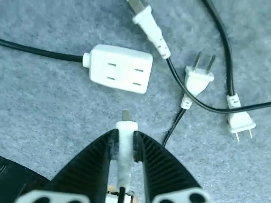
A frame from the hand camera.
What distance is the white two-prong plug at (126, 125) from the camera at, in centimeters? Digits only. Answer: 13.1
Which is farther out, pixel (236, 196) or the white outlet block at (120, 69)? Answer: pixel (236, 196)
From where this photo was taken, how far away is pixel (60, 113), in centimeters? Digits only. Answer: 20.2
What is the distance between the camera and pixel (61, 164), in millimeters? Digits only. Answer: 246
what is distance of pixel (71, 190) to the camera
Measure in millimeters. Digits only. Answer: 79
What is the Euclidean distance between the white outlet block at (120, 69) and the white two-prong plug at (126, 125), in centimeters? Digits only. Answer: 4.9
